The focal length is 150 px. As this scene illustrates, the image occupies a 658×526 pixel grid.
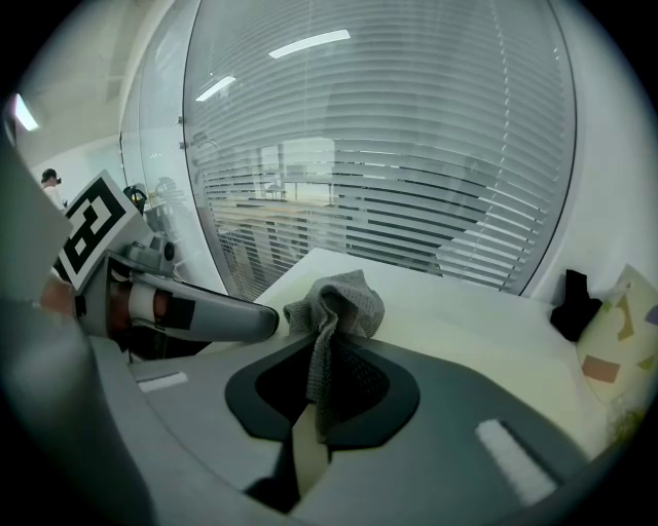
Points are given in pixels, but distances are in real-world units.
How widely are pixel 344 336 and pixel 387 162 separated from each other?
0.949 ft

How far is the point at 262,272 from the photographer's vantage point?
1.961ft

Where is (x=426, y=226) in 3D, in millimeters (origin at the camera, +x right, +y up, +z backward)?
(192, 65, -275)

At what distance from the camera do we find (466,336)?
158 mm

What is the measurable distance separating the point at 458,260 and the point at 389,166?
241 mm

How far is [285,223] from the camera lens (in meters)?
0.415

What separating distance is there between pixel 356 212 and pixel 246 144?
34.4 cm

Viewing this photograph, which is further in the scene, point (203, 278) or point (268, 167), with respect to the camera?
point (203, 278)

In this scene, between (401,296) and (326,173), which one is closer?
(401,296)

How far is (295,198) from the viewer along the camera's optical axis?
1.186ft

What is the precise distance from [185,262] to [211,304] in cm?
77.2

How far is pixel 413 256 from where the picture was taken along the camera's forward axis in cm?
31.5

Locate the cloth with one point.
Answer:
[334, 303]

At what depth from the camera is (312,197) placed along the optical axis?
34.4cm

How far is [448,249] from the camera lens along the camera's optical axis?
276 mm

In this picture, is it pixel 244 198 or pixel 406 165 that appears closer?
pixel 406 165

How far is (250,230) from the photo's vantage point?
0.495 m

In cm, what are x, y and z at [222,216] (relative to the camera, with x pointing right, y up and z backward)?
(-41.2, 16.6, -52.3)
